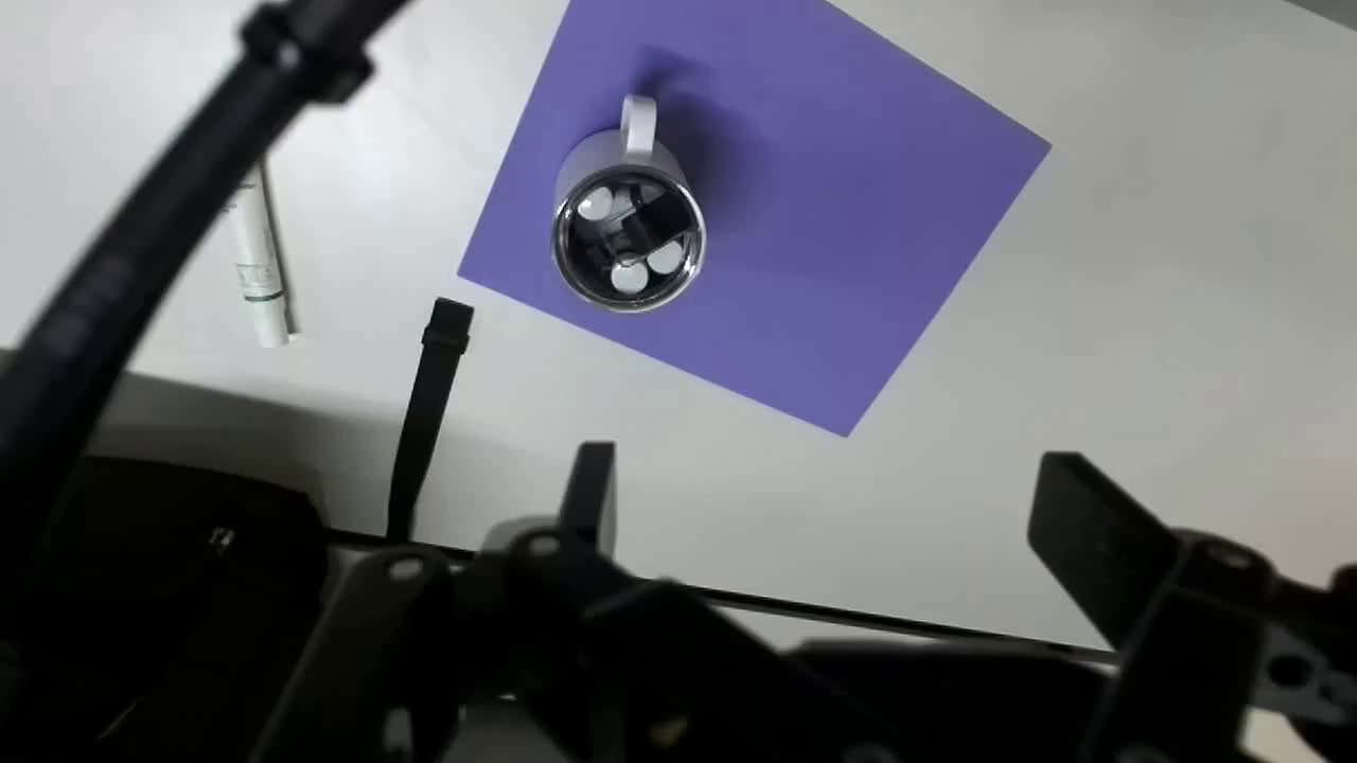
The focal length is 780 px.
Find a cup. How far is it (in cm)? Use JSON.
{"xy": [629, 229], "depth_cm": 43.4}
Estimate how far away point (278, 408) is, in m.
0.564
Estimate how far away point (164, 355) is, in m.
0.533
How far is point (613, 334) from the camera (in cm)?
56.5
